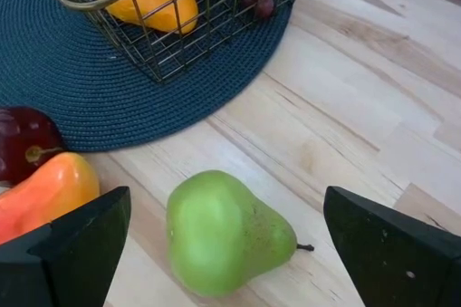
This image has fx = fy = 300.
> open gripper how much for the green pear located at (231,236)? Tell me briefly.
Roughly 67 mm.
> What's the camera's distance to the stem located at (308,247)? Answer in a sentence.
I'd say 208 mm.
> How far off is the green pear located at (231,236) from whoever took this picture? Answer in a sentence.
I'd say 160 mm.
